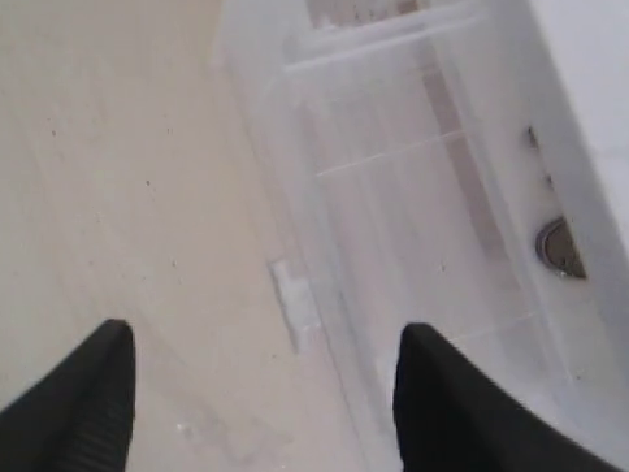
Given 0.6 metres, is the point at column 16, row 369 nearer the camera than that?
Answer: yes
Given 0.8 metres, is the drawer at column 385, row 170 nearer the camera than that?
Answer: yes
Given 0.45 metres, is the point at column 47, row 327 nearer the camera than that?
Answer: yes
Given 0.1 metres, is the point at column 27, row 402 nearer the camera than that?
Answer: yes
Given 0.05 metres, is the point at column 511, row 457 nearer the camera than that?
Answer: no
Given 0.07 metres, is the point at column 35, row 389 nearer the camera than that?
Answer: no
